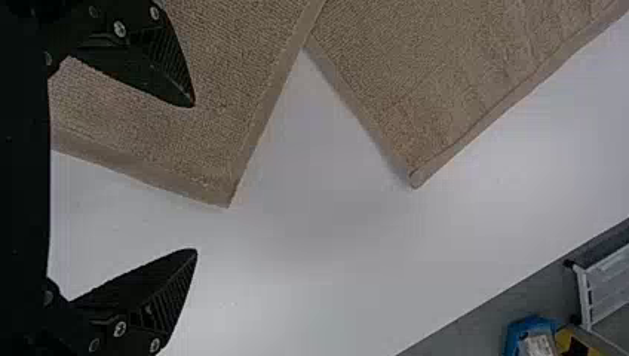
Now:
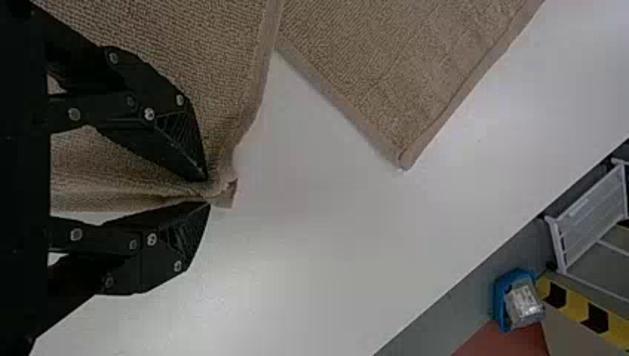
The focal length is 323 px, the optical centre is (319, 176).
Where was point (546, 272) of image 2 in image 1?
[568, 325]
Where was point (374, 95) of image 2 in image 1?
[394, 112]
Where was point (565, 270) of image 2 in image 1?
[590, 327]
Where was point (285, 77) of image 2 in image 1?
[312, 86]
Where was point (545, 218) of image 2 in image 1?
[573, 267]
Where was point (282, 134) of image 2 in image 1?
[302, 136]
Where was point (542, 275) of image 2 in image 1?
[563, 327]
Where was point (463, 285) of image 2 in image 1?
[474, 322]
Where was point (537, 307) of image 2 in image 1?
out of view
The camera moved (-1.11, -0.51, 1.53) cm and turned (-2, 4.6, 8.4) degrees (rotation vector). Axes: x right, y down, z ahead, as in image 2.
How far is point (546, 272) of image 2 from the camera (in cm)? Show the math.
Same point in image 1: (568, 325)
Lens distortion: small
Without the rotation = (568, 325) rotated by (2, -4.6, -8.4) degrees = (543, 270)
Shift in x = 543 - 546 = -3 px, too small to triangulate
Depth by eye ≈ 183.2 cm
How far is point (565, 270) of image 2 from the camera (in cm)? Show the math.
Same point in image 1: (590, 327)
Lens distortion: small
Without the rotation = (590, 327) rotated by (2, -4.6, -8.4) degrees = (562, 269)
Shift in x = 562 - 565 = -3 px, too small to triangulate
Depth by eye ≈ 177.1 cm
